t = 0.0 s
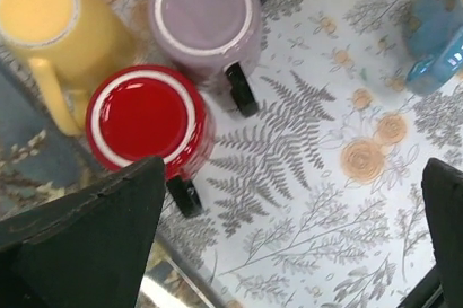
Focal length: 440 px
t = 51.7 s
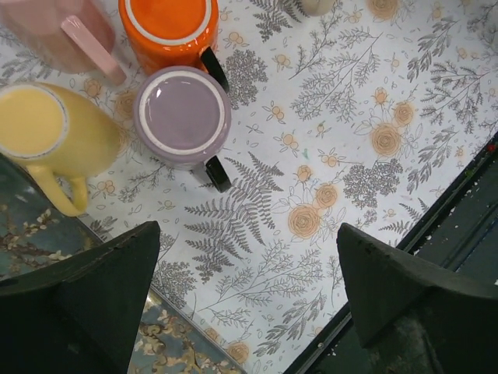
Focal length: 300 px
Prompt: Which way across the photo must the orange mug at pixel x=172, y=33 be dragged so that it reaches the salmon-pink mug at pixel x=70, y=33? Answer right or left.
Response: Left

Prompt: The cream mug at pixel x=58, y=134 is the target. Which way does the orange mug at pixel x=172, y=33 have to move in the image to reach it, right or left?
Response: Left

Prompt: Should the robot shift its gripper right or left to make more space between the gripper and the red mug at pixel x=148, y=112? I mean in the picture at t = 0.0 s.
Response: Right

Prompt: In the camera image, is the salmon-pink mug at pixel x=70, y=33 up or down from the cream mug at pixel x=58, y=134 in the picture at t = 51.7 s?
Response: Up

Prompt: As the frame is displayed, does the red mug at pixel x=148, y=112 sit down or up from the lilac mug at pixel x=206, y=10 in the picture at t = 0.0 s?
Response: Down

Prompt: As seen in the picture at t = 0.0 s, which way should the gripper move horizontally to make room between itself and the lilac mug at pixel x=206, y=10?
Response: Right

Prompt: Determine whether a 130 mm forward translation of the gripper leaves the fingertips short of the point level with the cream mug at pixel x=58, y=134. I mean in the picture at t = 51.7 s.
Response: Nope

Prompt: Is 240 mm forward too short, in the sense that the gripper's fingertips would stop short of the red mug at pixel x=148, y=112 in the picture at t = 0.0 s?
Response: Nope

